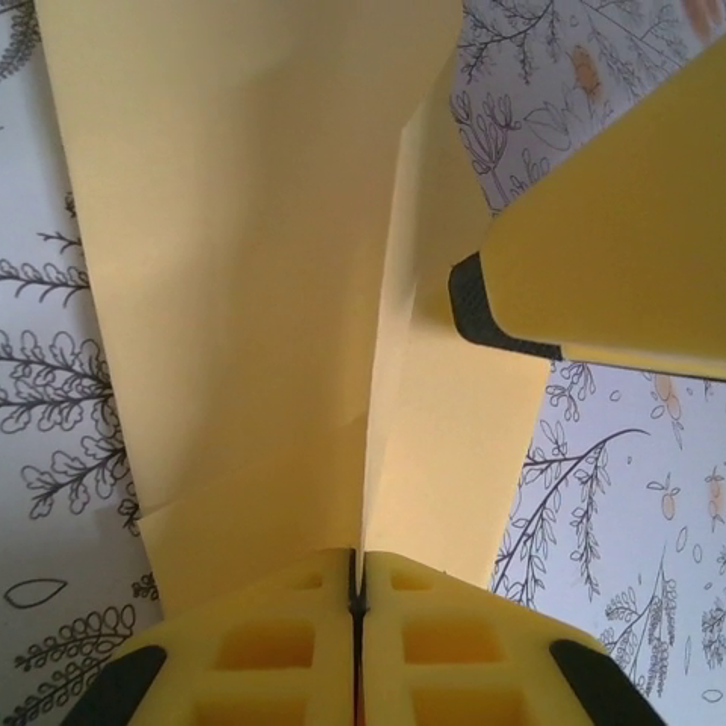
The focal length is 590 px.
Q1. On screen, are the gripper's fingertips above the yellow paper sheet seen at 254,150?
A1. no

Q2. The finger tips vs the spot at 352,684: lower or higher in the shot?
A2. higher

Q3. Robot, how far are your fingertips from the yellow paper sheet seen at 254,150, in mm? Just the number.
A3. 78

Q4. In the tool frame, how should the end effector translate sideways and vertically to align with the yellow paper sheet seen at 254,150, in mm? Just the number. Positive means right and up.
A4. (-19, 60)

